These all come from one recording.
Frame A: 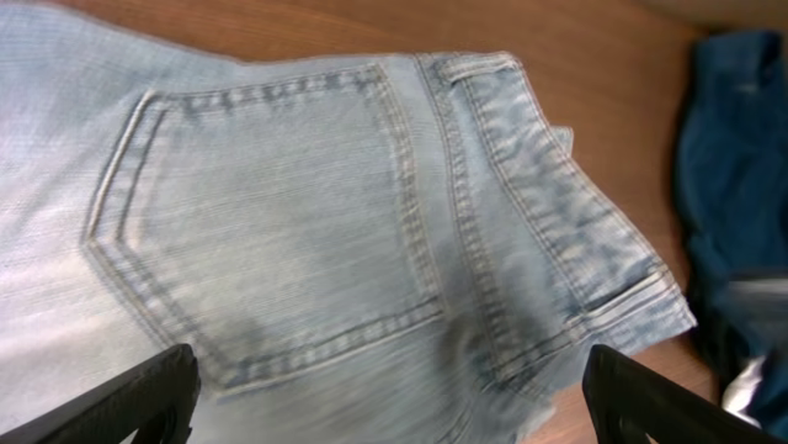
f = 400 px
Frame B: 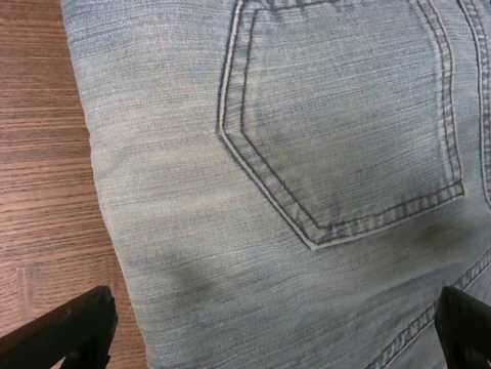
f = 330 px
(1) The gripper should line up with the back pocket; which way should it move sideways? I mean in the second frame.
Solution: right
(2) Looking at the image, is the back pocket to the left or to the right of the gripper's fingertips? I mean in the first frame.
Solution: left
